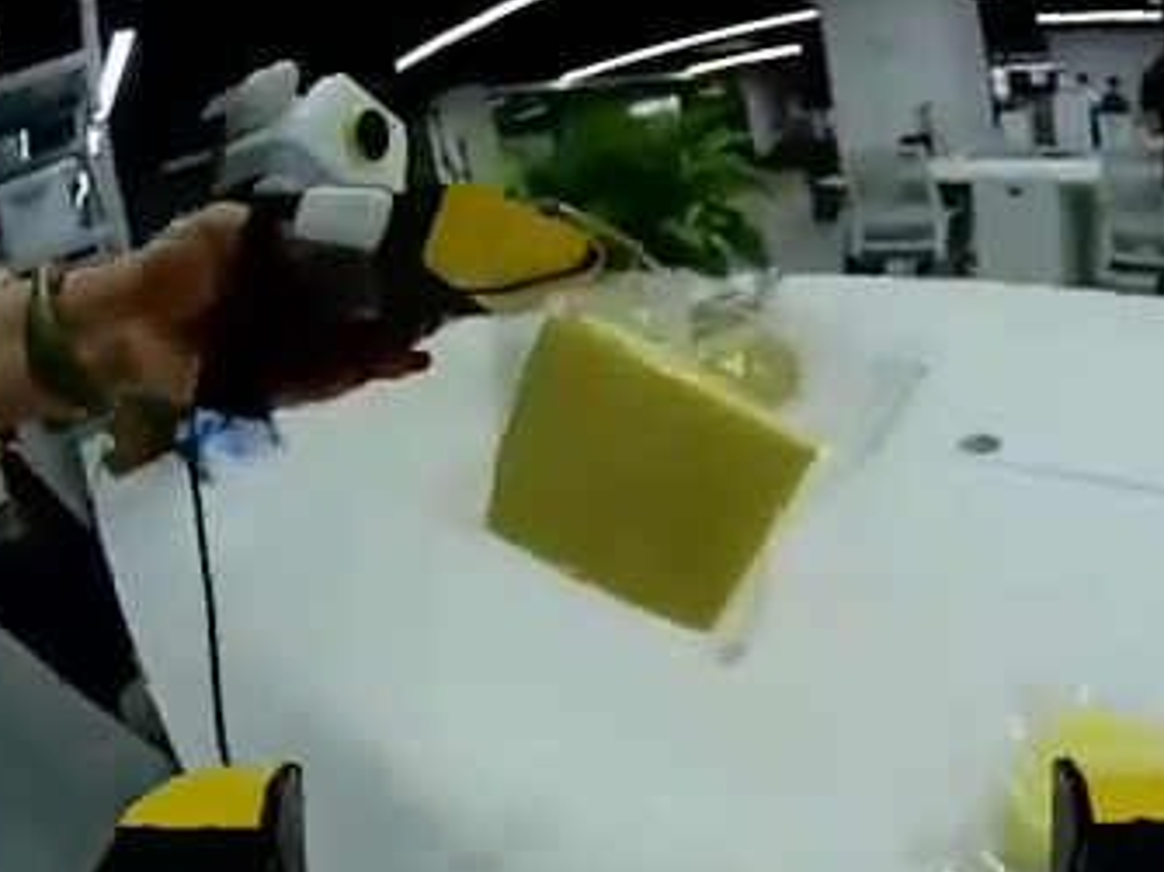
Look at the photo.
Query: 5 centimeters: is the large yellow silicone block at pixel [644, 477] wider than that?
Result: Yes.
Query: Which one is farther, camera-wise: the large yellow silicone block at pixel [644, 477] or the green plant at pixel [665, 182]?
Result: That would be the green plant.
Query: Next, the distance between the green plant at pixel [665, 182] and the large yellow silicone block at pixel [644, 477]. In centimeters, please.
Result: Roughly 66.0 centimeters in a straight line.
